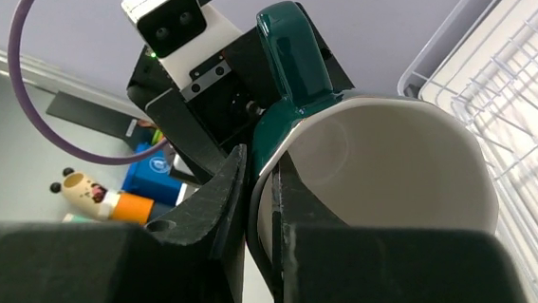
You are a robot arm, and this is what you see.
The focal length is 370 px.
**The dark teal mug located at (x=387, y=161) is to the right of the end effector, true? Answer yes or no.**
Yes.

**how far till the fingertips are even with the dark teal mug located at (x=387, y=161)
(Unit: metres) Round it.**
0.01

